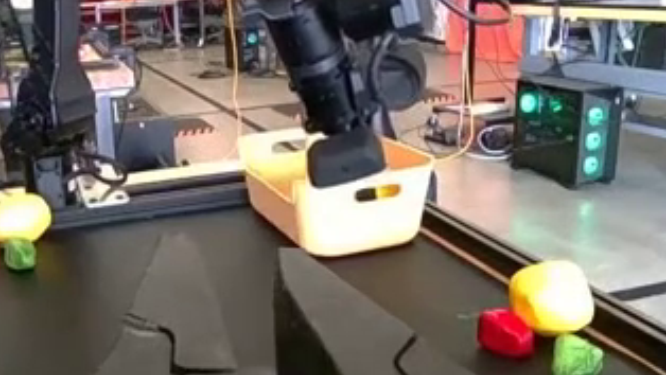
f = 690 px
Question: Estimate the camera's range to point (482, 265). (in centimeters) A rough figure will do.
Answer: Somewhere near 63 centimeters.

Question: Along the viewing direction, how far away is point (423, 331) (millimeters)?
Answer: 519 millimeters, roughly.

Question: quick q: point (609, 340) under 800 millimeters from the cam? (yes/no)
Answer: yes

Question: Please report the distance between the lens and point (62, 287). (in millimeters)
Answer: 572 millimeters or so.

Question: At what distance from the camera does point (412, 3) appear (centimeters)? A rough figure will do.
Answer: Depth: 54 centimeters.

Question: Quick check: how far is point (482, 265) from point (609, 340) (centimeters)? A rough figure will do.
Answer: They're about 13 centimeters apart.

